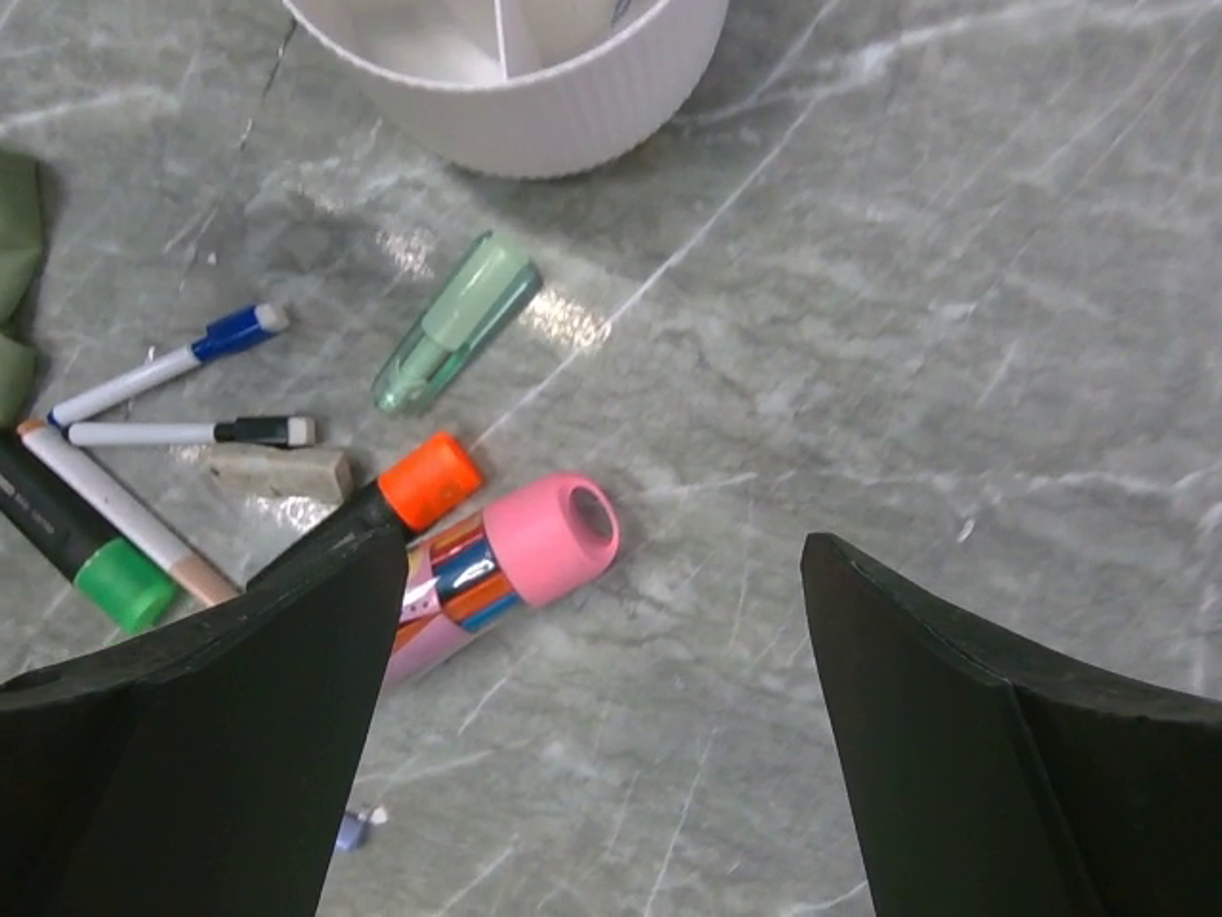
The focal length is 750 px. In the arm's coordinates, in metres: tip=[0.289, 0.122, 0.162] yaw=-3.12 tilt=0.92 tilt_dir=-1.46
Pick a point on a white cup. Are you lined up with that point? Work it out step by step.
White cup: pixel (573, 96)
Going straight down, the gripper lands at: (659, 516)
Gap right in the picture: about -0.018 m
Gap up in the picture: about 0.125 m
Picture right, in the arm's axes = (cos(yaw), sin(yaw)) = (cos(-3.12), sin(-3.12)) = (-1.000, -0.022)
Picture up, in the arm's axes = (-sin(yaw), cos(yaw)) = (0.022, -1.000)
Move = gap right * picture right + gap up * picture up = -0.018 * (-1.000, -0.022) + 0.125 * (0.022, -1.000) = (0.021, -0.125) m
Goal = tip + move = (0.289, 0.122) + (0.021, -0.125) = (0.310, -0.003) m
Distance to move = sqrt(0.021^2 + (-0.125)^2) = 0.127 m
Lined up (within 0.02 m)? 0.127 >= 0.02, so no
